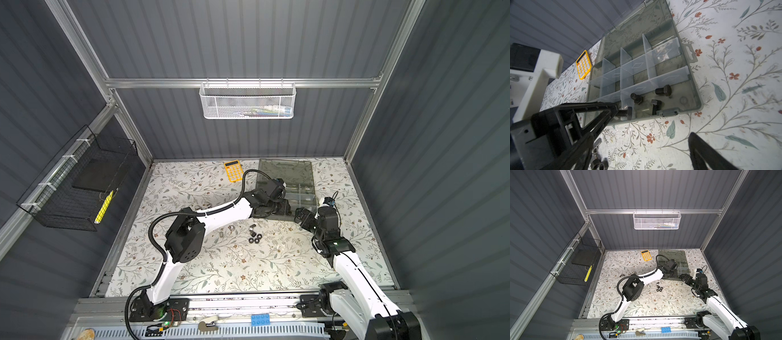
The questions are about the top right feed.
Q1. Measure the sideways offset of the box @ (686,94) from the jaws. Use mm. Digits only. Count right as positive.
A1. 97

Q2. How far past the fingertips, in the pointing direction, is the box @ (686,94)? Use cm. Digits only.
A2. 10.5

